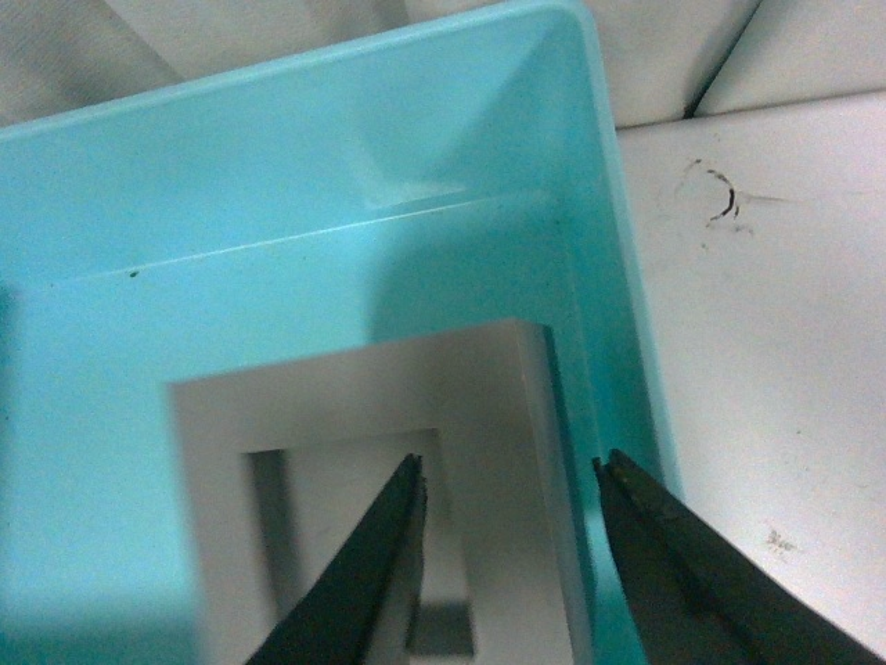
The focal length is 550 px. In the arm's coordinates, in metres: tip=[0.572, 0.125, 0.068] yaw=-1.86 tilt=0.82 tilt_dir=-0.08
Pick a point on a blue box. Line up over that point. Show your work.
Blue box: at (410, 180)
Going straight down, the gripper lands at: (531, 479)
Gap right in the image ≈ -0.045 m
Gap up in the image ≈ 0.120 m
Image right, in the arm's axes = (cos(yaw), sin(yaw)) = (cos(-1.86), sin(-1.86)) = (-0.285, -0.958)
Image up, in the arm's axes = (-sin(yaw), cos(yaw)) = (0.958, -0.285)
Move = gap right × image right + gap up × image up = -0.045 × (-0.285, -0.958) + 0.120 × (0.958, -0.285) = (0.128, 0.009) m
Target = tip + move = (0.572, 0.125) + (0.128, 0.009) = (0.700, 0.134) m
Distance to move = √(0.128² + 0.009²) = 0.128 m
Lined up to begin with (within 0.02 m)? 0.128 ≥ 0.02, so no
